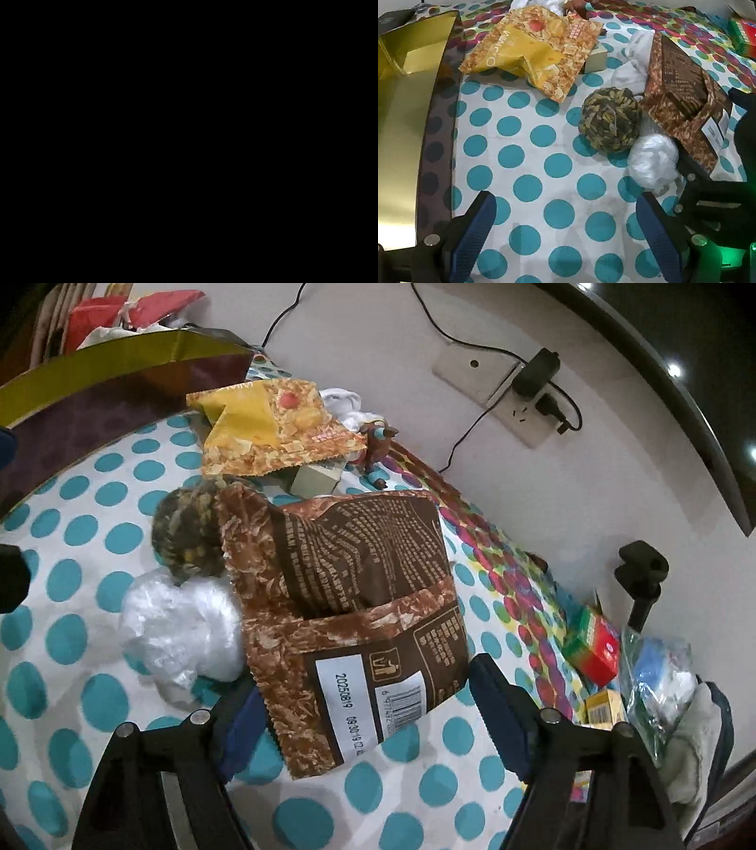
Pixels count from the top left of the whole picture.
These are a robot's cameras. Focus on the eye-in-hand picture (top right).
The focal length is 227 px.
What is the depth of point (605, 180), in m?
0.19
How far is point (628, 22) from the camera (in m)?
0.34
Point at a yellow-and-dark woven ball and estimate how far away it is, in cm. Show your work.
Location: (610, 120)
Opposite edges: (581, 115), (640, 125)
Span in the image = sqrt((640 - 581)^2 + (125 - 115)^2) = 60 px
Physical span: about 4.9 cm
Depth = focal length * physical span / span in the image = 227 * 4.9 / 60 = 18.5 cm
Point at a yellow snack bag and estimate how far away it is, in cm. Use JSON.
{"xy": [532, 50], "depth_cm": 22.5}
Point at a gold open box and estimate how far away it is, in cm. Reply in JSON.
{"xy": [381, 127], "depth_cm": 21.0}
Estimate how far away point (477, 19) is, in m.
0.35
